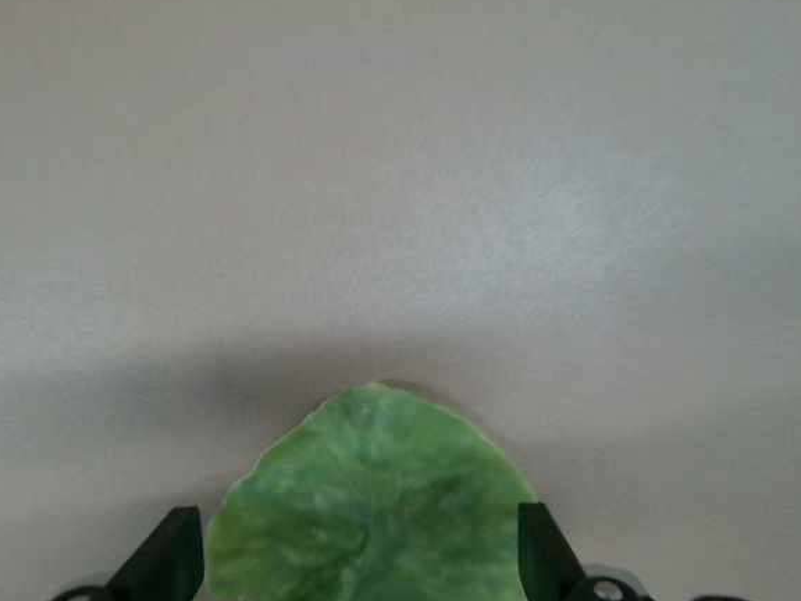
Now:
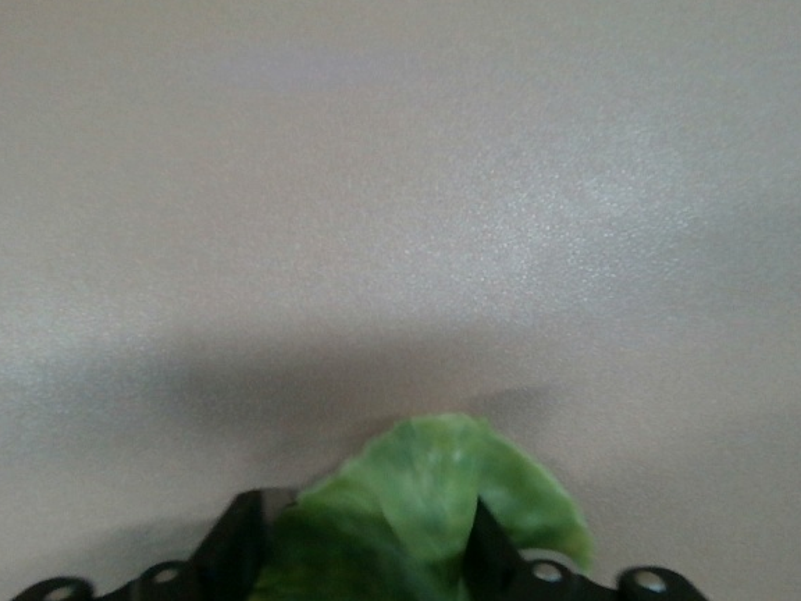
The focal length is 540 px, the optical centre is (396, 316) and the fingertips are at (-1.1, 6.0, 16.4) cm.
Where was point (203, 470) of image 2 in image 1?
[226, 446]
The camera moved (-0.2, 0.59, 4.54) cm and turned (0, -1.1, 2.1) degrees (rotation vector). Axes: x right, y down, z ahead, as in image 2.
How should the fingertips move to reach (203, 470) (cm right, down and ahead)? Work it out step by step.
In image 1: (226, 446)
Lens distortion: small
Without the rotation = (226, 446) rotated by (0, 1.1, -2.1) degrees = (242, 451)
Disparity in x = 242 - 203 = 39 px
Pixels from centre = 242 - 396 = -154 px
Depth = (focal length × move right - pixels from centre × move ahead) / disparity = (540 × (-0.2) - (-154) × 4.54) / 39 = (-108 - (-699.16)) / 39 = 591.16 / 39 = 15.2 cm
Right of the camera = (x - centre x) × depth / focal length = (203 - 396) × 15.2 / 540 = -5.4 cm
Down from the camera = (y - centre y) × depth / focal length = (470 - 316) × 15.2 / 540 = 4.3 cm
Offset = (right, down, depth) - fingertips = (-5.4, 4.3, 15.2) - (-1.1, 6.0, 16.4) = (-4.3, -1.7, -1.2) cm
Between the fingers? maybe
